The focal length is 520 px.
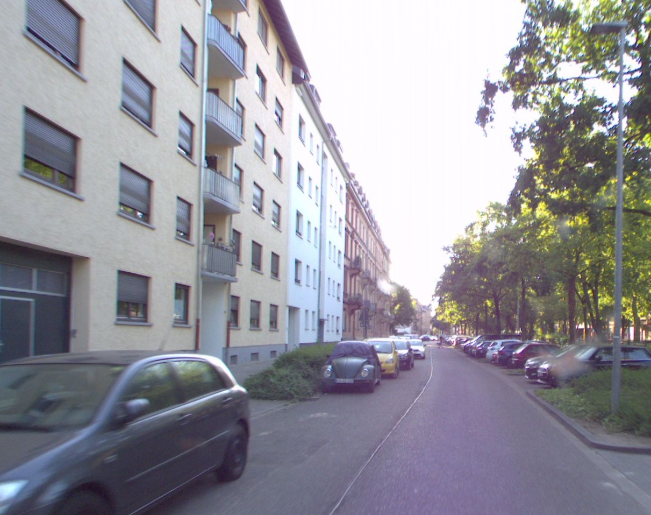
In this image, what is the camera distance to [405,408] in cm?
1118

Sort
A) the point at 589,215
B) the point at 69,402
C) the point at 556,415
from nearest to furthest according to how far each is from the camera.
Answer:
the point at 69,402 → the point at 556,415 → the point at 589,215

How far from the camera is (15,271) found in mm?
12137

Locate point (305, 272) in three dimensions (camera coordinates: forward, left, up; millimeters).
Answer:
(35508, 988, -1101)

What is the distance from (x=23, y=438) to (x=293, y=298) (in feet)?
95.0

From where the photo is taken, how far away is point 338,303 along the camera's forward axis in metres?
48.0

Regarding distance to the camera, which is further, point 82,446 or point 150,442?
point 150,442

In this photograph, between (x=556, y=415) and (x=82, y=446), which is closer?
(x=82, y=446)

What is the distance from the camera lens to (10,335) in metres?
11.9

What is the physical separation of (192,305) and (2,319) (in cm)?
746

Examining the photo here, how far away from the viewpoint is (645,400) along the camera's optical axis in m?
7.72

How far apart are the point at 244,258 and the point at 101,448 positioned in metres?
20.8

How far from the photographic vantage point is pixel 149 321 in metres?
16.3

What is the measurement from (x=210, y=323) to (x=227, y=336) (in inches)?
31.4

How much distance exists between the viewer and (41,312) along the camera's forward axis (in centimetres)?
1286

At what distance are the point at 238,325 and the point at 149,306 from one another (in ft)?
24.9

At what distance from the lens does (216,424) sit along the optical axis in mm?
5349

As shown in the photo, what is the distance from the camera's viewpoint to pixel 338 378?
47.6ft

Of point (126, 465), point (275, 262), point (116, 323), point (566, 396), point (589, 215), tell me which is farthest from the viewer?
point (275, 262)

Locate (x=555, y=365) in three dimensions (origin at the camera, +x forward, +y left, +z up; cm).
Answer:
(1458, -701, -317)

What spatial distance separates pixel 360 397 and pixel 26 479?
11012 mm

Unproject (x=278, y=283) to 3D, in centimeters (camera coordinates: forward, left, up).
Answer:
(2977, 226, -151)

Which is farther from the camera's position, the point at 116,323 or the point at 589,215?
the point at 116,323
